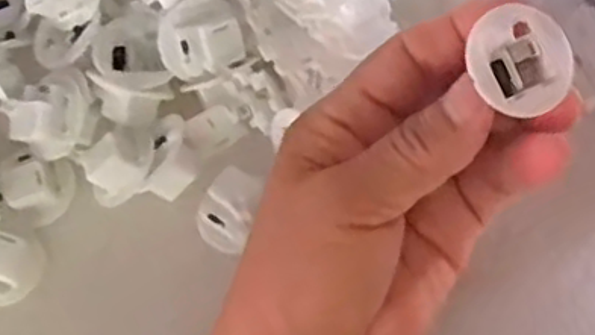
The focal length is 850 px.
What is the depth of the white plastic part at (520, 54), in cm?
24.8
